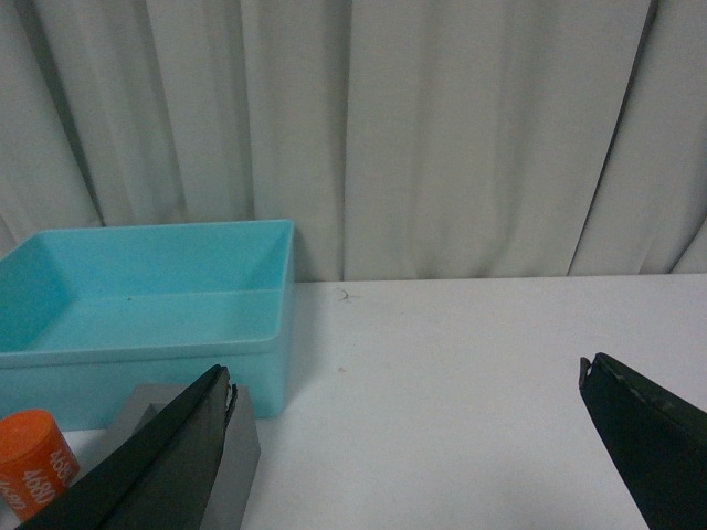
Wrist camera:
Question: which direction should the robot hand go, and how much, to face the square-recess cube located at (239, 443) straight on
1. right 9 cm and up 21 cm
2. right 9 cm and down 21 cm
3. left 9 cm and down 21 cm
4. left 9 cm and up 21 cm
Answer: 3.

Question: left/right distance from the fingertips to the cylinder located at (34, 458)
1. left 23 cm
2. right 23 cm
Answer: 1.

Question: How much further along its pointing direction must the tool tip go to reach the level of the square-recess cube located at (239, 443)?
1. 2 cm
2. 7 cm
3. 14 cm
4. 3 cm
Answer: 3.

Question: Does the robot need to move its hand up or down, as its camera sees things, to point at the cylinder located at (34, 458)?
1. down
2. up
Answer: 1.

Question: What distance along the pointing axis separates the jaws from the cylinder located at (34, 458)?
1. 40 cm
2. 12 cm
3. 6 cm
4. 22 cm
Answer: 2.

